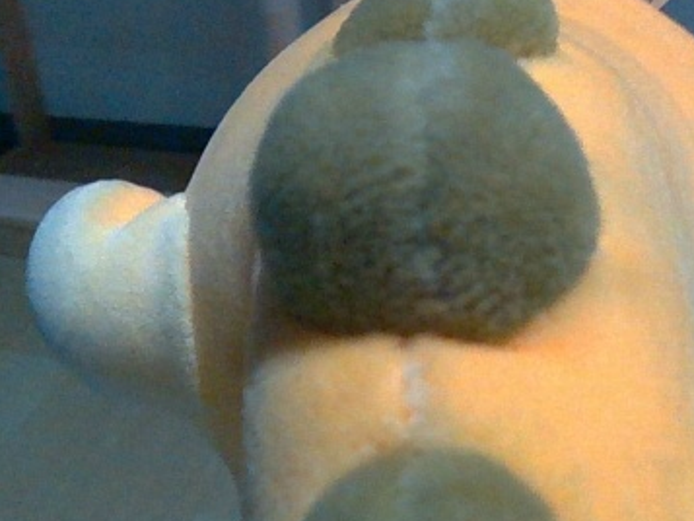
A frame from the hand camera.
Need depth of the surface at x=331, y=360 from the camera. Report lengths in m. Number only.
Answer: 0.063
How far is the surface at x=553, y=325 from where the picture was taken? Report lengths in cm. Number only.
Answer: 6.1
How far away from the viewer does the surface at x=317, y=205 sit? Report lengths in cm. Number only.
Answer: 6.1
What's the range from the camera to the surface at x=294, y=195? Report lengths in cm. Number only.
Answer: 6.3
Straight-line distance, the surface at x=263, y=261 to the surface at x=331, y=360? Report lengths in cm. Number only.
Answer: 1.2
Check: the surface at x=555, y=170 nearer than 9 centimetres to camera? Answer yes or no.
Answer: yes
